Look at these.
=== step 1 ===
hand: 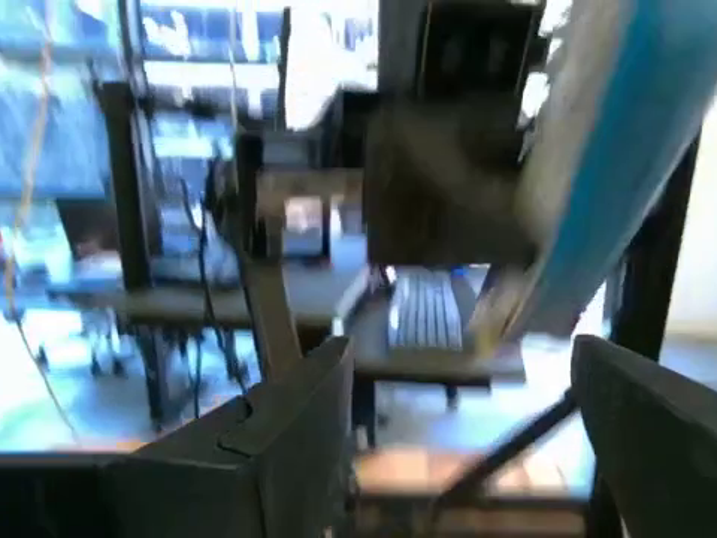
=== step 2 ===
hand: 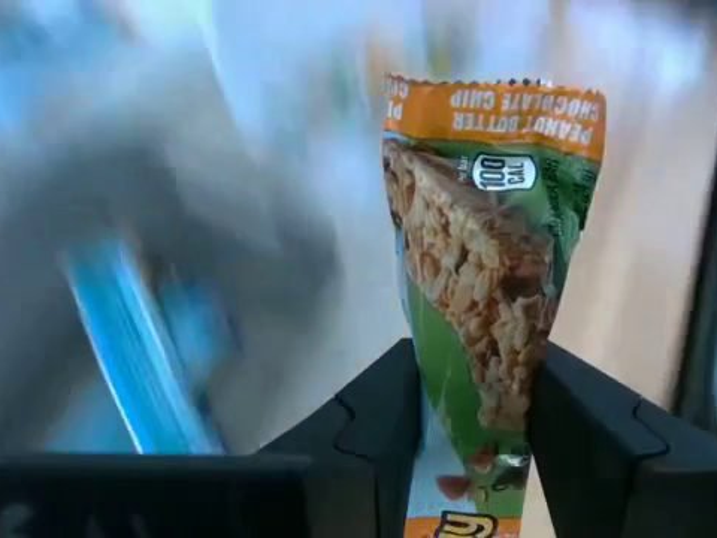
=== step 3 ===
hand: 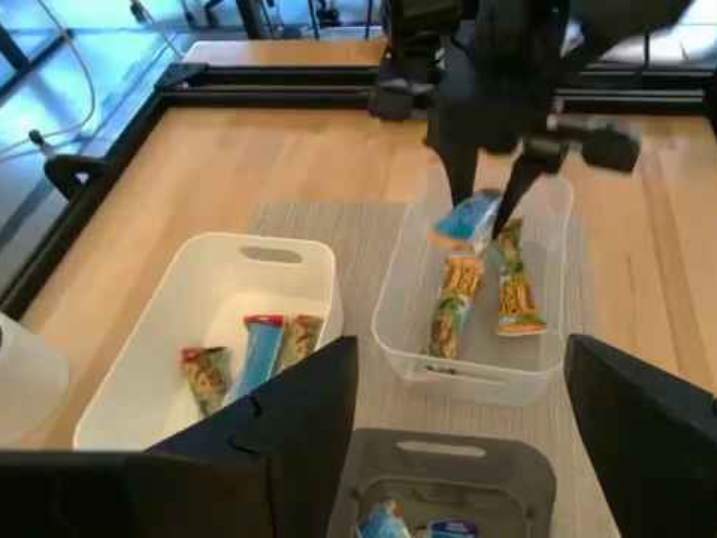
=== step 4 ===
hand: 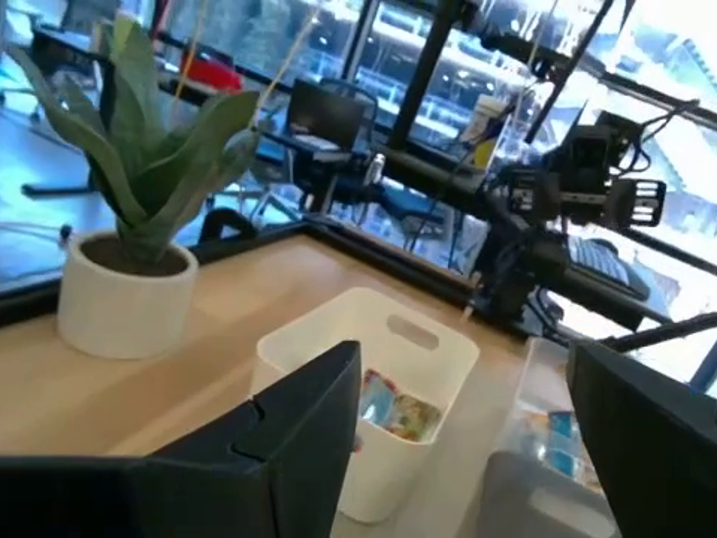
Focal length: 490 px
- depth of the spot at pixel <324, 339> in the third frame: 0.396 metres
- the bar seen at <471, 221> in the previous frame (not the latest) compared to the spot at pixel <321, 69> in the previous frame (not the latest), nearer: the bar seen at <471, 221> in the previous frame (not the latest)
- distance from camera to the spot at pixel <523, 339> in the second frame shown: 0.085 metres
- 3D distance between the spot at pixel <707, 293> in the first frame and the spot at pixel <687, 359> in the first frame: 0.431 metres
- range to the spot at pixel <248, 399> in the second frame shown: 0.255 metres
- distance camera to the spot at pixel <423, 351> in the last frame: 0.483 metres
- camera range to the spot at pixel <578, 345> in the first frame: 0.099 metres
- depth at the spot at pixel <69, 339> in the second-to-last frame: 0.491 metres
